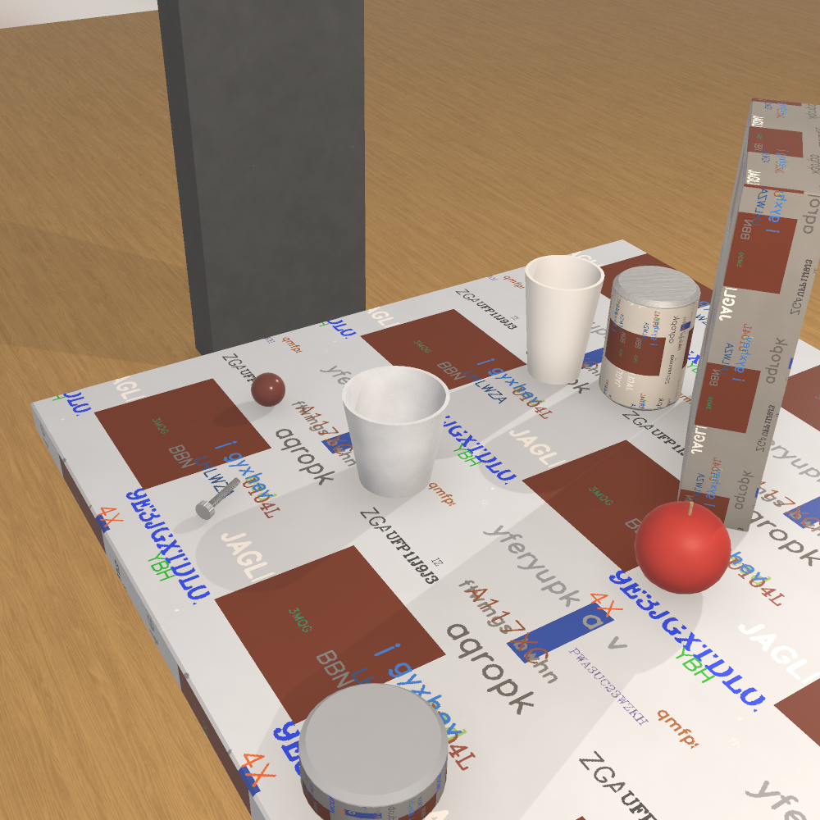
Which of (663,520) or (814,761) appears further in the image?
(663,520)

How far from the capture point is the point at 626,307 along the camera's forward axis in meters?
0.89

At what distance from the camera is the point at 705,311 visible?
43.01 inches

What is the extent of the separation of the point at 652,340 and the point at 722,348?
0.17 metres

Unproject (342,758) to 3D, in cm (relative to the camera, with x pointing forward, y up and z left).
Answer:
(58.5, -19.3, 3.8)

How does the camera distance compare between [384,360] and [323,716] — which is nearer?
[323,716]

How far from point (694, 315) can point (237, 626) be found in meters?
0.46

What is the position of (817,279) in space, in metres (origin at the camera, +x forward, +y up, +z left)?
(2.846, 0.353, -1.098)

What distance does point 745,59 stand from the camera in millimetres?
4570

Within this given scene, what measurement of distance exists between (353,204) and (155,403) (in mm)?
1516

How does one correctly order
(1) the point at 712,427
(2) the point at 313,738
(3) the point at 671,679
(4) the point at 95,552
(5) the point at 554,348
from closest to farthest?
(2) the point at 313,738 → (3) the point at 671,679 → (1) the point at 712,427 → (5) the point at 554,348 → (4) the point at 95,552

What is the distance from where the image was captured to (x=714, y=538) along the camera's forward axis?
715 millimetres

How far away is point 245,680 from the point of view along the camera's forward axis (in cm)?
67.5

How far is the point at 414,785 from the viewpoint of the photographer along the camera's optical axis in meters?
0.57

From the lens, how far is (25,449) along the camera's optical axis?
7.043ft

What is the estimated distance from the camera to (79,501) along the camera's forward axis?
0.85 meters

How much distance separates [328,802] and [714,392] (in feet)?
1.26
